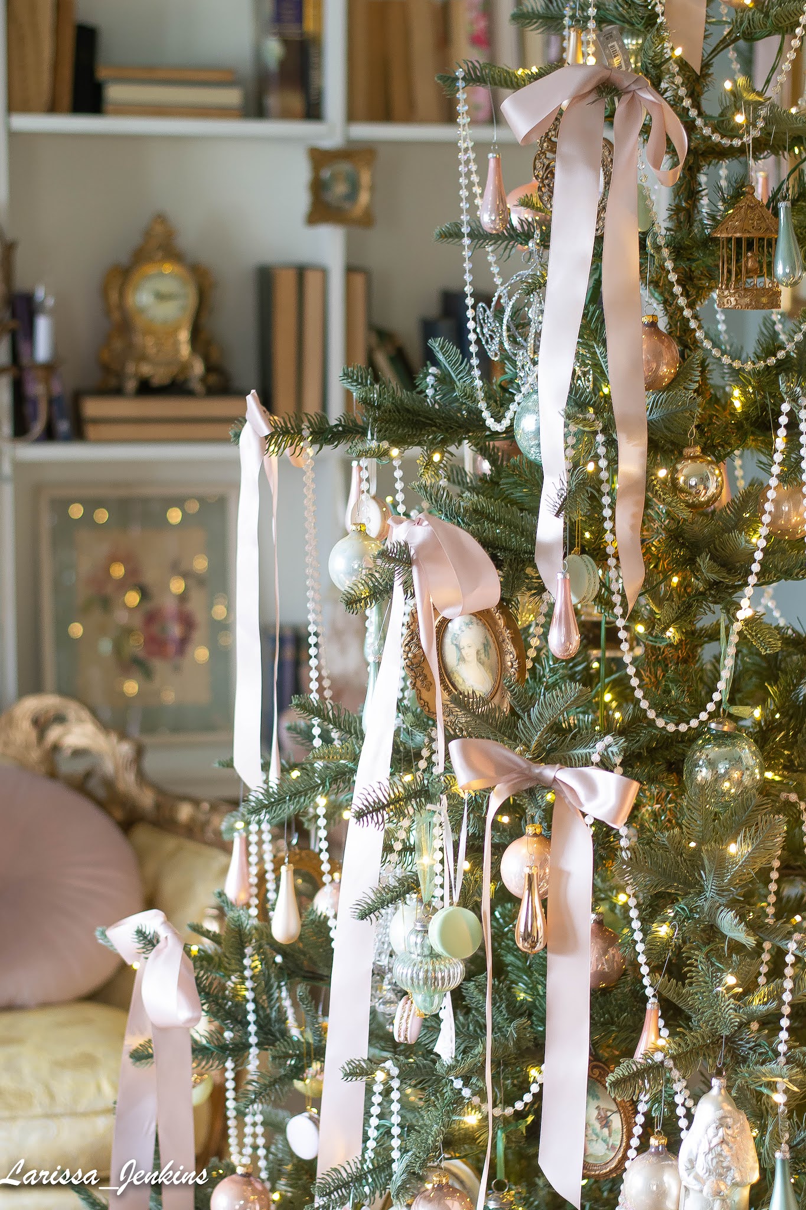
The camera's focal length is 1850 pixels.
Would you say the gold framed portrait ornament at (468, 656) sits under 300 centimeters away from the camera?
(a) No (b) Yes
(b) Yes
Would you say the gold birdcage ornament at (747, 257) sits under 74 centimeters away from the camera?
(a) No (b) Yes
(a) No
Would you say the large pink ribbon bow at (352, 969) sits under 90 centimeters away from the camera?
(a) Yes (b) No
(b) No
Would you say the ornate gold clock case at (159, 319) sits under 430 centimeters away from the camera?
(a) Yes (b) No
(a) Yes
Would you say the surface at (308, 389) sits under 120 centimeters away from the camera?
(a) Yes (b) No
(b) No
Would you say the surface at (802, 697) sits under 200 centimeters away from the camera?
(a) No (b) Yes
(b) Yes
